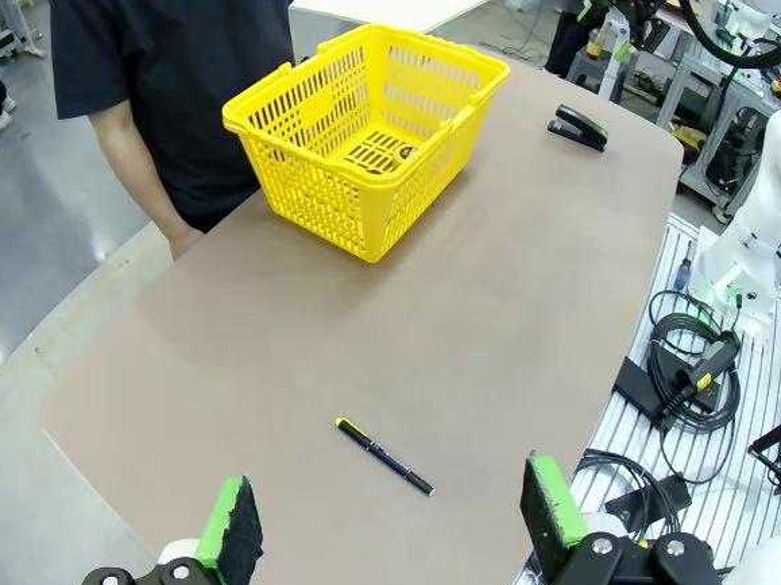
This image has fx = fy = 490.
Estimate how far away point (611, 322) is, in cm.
61.9
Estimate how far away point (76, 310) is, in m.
1.689
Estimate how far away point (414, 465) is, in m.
0.521
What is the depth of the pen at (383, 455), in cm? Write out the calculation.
Physical span ≈ 13.2 cm
Endpoints: (337, 419), (430, 493)
Span in the image = √((430 − 337)² + (493 − 419)²) = 119 px
Distance = focal length × physical span ÷ span in the image = 490 × 13.2 ÷ 119 = 54.4 cm
